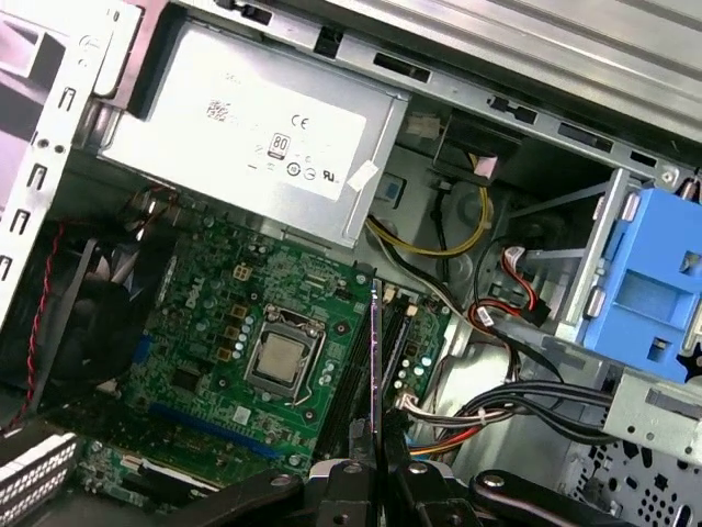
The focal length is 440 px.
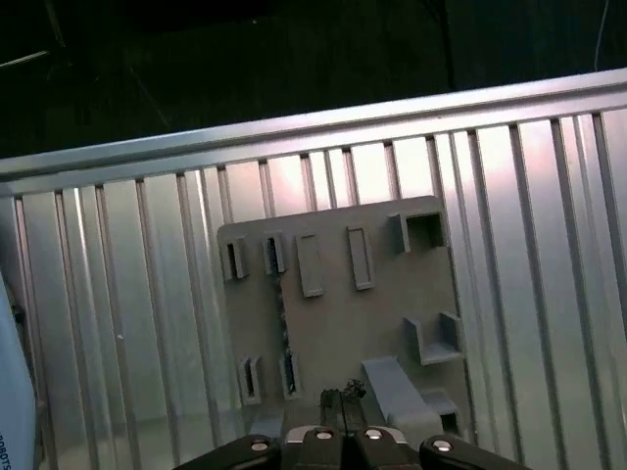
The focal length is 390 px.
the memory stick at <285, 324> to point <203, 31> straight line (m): 1.14
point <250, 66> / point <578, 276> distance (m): 1.08
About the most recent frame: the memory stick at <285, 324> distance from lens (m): 0.35
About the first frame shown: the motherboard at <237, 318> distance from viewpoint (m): 0.35
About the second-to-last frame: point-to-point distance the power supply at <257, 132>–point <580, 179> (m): 0.18
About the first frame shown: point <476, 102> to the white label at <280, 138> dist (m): 0.09
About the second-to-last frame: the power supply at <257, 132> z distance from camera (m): 0.21
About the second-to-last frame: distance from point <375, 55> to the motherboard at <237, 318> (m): 0.23
